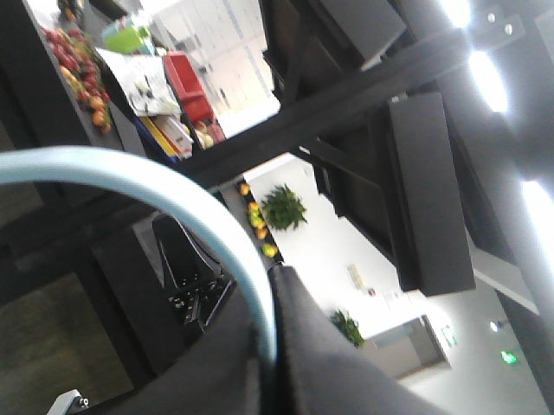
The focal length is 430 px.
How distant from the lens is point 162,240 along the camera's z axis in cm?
41.7

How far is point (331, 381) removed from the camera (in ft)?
0.22

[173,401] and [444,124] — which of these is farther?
[444,124]

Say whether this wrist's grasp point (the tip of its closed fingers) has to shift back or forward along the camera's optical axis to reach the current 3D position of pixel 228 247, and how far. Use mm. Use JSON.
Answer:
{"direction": "back", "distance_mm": 41}

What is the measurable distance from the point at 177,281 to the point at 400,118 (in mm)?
525

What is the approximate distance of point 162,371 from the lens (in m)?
0.99

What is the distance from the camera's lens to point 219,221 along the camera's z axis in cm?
8.1

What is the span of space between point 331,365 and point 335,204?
168.1 cm

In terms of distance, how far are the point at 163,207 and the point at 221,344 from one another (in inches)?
1.07

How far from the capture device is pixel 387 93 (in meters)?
0.70

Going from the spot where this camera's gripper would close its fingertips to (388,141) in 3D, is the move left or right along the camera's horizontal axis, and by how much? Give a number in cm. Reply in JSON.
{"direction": "right", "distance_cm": 21.0}

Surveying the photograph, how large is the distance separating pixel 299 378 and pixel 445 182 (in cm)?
80.1

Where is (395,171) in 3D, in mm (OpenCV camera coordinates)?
(214, -29, 708)

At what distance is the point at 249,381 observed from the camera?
66 millimetres

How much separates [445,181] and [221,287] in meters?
0.56

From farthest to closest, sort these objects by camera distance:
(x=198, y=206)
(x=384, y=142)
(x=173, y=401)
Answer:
1. (x=384, y=142)
2. (x=198, y=206)
3. (x=173, y=401)

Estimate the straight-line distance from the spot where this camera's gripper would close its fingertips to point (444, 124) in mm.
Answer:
768

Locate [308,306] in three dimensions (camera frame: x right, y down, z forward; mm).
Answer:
(9, 26, 94)

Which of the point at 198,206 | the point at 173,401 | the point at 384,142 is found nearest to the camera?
the point at 173,401

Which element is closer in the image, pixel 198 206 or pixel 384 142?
pixel 198 206

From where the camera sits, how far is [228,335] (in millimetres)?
81

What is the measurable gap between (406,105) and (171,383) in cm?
77.8

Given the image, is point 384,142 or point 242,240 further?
point 384,142

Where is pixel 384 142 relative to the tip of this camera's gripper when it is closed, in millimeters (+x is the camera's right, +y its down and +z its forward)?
(203, -110, 611)

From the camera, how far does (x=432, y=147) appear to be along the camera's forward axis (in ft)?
2.56

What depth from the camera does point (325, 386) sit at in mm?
65

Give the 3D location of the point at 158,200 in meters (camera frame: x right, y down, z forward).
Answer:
(-0.019, 0.002, 0.077)
